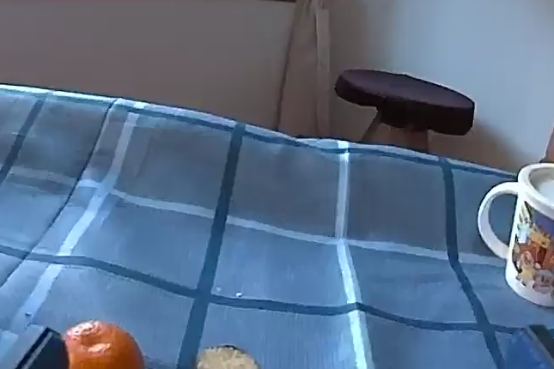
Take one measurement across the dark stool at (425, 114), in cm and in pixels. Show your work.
True span ≈ 51.4 cm
Edges: (351, 102), (472, 122)
Span in the image = √((472 − 351)² + (122 − 102)²) = 123 px
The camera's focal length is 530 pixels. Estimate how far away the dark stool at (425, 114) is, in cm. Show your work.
Distance = focal length × true span / span in the image = 530 × 51.4 / 123 = 221.5 cm
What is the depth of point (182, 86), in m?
2.00
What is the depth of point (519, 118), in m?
2.34
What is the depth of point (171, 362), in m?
0.28
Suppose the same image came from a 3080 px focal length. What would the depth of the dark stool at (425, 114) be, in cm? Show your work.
Distance = focal length × true span / span in the image = 3080 × 51.4 / 123 = 1287.1 cm
